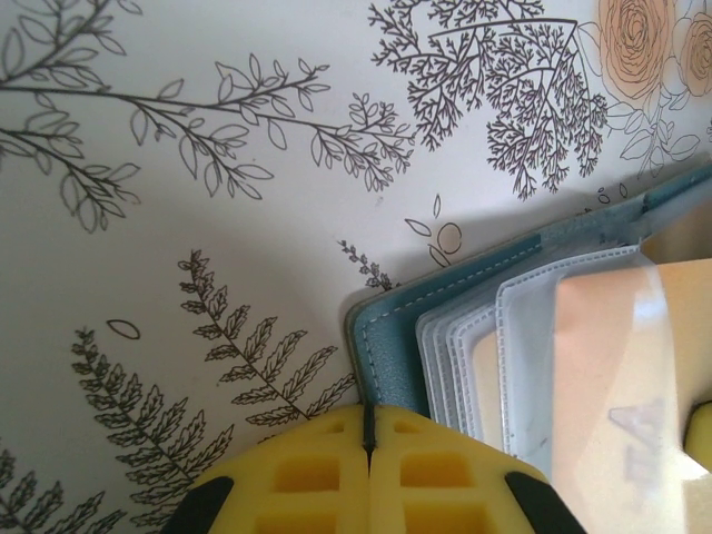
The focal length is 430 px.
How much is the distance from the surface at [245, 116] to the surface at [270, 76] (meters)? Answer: Around 0.008 meters
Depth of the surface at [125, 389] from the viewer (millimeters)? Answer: Around 69 millimeters
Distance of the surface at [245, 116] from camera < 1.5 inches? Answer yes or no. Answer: No
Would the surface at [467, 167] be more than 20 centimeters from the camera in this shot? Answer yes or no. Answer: No
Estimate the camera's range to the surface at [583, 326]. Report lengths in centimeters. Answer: Around 9.8 centimeters
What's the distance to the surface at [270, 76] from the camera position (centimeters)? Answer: Around 7.4 centimeters
